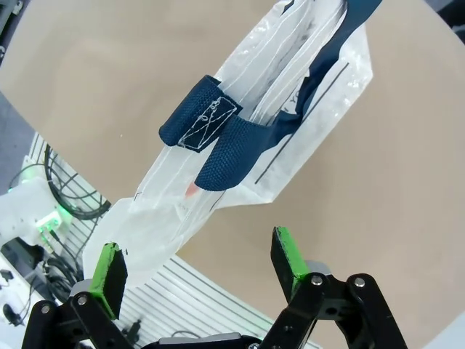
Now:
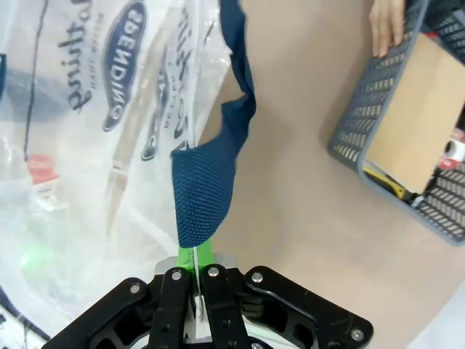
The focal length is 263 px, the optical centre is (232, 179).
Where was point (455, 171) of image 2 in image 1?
out of view
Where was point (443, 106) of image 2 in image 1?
out of view
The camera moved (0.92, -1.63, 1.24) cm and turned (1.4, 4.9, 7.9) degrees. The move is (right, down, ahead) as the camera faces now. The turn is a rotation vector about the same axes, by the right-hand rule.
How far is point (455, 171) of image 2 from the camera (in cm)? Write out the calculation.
Same point in image 1: out of view, so can't triangulate
Depth by eye ≈ 29.9 cm
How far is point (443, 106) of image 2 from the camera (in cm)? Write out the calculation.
Same point in image 1: out of view, so can't triangulate
Depth by eye ≈ 31.0 cm
